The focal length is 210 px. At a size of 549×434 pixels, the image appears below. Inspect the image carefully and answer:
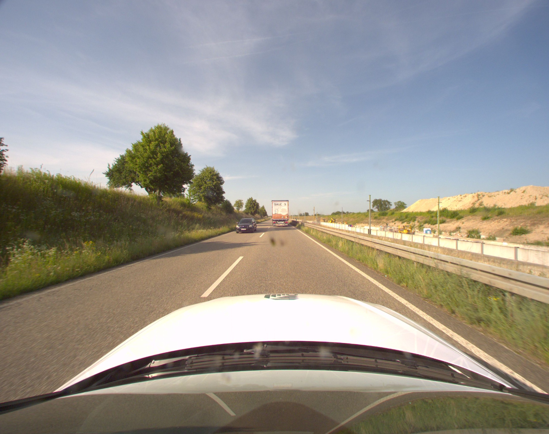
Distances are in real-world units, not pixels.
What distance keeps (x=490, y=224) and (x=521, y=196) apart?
2508cm

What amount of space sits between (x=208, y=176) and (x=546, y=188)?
288 ft

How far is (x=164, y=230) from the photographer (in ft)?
52.6

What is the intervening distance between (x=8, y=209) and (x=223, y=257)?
902cm

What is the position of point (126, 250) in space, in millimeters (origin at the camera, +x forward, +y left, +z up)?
(8076, 5947, -1349)

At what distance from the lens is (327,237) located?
11939mm

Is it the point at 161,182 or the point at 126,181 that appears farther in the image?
the point at 126,181

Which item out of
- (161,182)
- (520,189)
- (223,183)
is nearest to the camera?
(161,182)

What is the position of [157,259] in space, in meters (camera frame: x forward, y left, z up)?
(8.11, 4.79, -1.69)

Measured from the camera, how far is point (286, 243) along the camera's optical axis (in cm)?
1207

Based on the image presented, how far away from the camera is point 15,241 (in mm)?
7406

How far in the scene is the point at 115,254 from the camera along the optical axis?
7.26 m

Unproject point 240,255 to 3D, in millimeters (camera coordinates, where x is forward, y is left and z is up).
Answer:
(8353, 1549, -1582)

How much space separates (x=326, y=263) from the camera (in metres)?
6.69

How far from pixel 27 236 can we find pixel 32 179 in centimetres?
615

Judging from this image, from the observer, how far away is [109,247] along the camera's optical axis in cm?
769

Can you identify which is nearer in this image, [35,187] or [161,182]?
[35,187]

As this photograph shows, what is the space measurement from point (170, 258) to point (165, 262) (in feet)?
2.80

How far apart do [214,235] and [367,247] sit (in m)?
13.1

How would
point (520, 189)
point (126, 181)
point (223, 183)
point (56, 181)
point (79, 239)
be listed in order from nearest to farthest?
1. point (79, 239)
2. point (56, 181)
3. point (223, 183)
4. point (126, 181)
5. point (520, 189)

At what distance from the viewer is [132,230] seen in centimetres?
1313

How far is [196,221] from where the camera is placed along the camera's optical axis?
24.0 metres

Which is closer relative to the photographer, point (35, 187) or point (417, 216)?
point (35, 187)
